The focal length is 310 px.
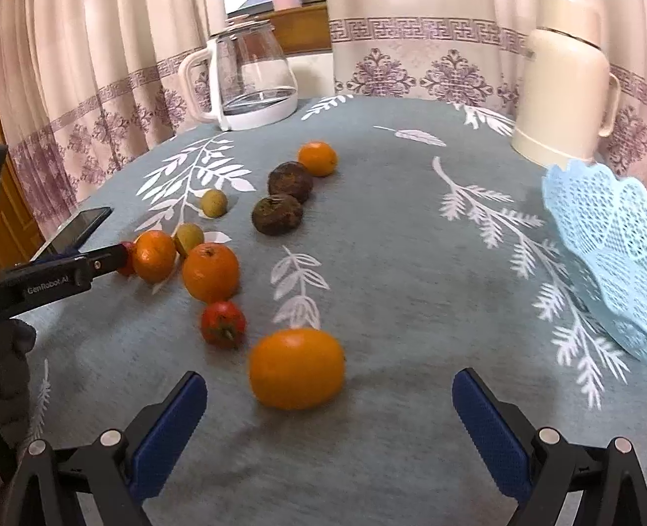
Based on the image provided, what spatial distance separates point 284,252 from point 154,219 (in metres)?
0.170

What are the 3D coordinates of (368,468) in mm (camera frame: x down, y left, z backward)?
(86, -19, -107)

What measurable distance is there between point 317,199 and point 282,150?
0.430ft

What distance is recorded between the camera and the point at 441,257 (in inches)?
7.78

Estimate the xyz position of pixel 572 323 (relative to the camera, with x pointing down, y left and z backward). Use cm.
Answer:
(3.5, -15.7, -14.3)

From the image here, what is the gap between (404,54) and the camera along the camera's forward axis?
49.2 centimetres

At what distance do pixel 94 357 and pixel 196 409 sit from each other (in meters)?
0.135

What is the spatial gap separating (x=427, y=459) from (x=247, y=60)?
1.827ft

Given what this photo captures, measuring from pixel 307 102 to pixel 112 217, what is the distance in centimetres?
40.4

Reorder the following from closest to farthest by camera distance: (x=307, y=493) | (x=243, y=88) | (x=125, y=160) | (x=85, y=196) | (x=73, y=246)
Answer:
(x=307, y=493) → (x=73, y=246) → (x=243, y=88) → (x=125, y=160) → (x=85, y=196)

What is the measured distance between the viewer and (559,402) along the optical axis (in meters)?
0.110

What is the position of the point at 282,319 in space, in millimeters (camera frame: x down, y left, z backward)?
(33, 24, -175)

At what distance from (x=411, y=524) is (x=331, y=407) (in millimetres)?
67

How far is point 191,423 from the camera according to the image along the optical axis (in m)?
0.088

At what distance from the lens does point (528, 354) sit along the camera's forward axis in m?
0.135

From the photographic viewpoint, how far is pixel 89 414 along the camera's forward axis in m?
0.130

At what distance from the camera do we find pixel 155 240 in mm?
203

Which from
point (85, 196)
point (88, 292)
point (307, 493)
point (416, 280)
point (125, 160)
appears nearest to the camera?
point (307, 493)

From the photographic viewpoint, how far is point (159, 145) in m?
0.471

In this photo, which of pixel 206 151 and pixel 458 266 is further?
pixel 206 151

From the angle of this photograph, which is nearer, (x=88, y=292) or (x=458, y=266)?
(x=458, y=266)

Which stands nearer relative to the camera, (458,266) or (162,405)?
(162,405)

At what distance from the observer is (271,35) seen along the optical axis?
404mm
